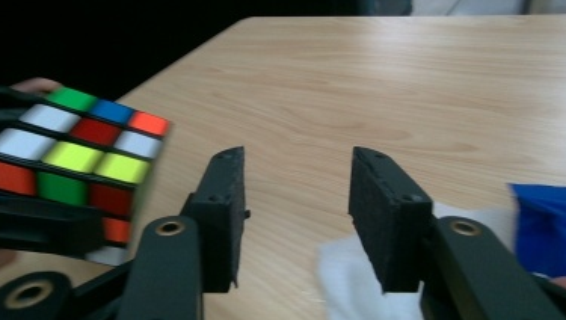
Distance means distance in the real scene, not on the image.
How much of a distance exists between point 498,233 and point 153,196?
27.1 cm

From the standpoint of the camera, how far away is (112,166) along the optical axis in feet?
0.44

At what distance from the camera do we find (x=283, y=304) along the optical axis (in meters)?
0.20

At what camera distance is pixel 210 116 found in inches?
15.22

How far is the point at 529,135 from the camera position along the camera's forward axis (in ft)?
0.83

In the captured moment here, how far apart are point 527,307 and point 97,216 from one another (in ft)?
0.45

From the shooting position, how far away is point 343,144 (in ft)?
0.97

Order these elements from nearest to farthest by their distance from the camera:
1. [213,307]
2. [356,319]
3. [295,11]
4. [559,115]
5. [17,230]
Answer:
1. [17,230]
2. [356,319]
3. [213,307]
4. [559,115]
5. [295,11]

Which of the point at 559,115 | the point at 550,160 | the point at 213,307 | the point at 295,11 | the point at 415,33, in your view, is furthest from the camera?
the point at 295,11

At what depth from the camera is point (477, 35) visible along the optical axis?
14.87 inches

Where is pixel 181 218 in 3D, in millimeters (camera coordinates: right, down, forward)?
(-23, 13, 73)

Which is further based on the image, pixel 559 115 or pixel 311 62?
pixel 311 62

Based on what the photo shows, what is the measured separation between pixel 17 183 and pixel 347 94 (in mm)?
297

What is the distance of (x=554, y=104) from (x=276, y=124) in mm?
236

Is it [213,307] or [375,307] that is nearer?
[375,307]

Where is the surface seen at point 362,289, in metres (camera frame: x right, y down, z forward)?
(0.046, 0.075, 0.194)

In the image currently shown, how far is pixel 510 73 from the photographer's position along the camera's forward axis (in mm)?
313

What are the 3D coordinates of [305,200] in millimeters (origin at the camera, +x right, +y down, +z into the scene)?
(17, 31, 257)

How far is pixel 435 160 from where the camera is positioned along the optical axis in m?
0.26

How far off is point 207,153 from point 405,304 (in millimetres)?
226

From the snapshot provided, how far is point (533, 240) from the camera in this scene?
6.97 inches

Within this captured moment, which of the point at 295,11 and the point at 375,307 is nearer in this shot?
the point at 375,307

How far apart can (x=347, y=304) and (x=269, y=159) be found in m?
0.15
